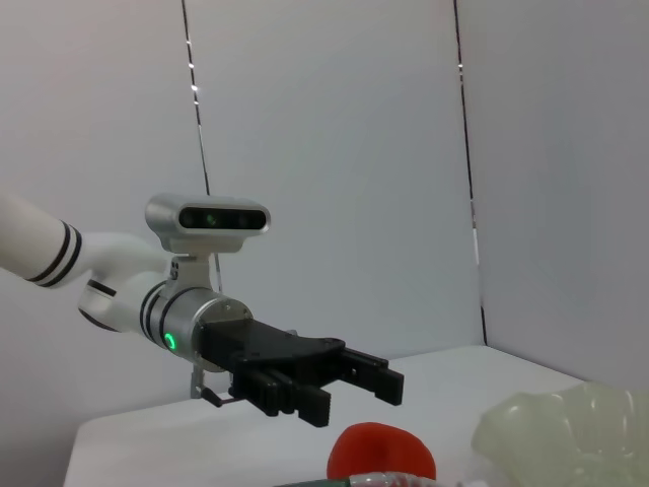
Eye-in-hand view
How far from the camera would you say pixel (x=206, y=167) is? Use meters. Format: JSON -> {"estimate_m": 0.834}
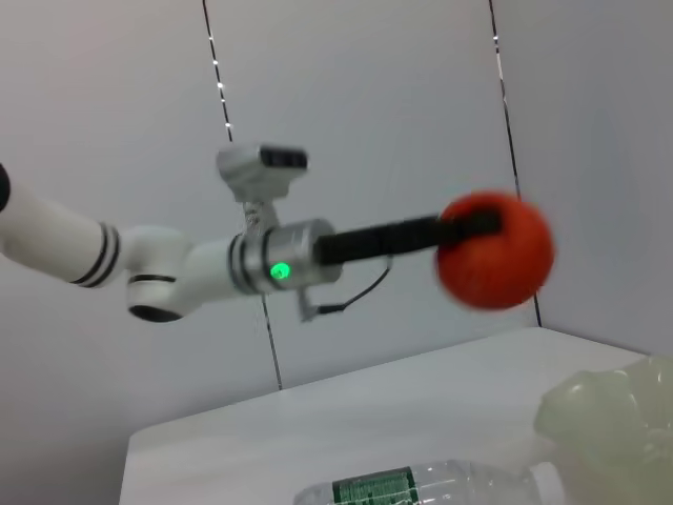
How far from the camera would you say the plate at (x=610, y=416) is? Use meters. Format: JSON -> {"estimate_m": 0.536}
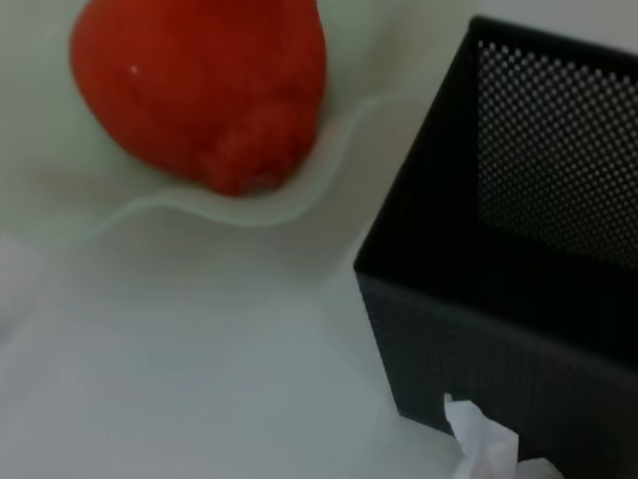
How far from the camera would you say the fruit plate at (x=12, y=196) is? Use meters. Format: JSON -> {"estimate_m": 0.288}
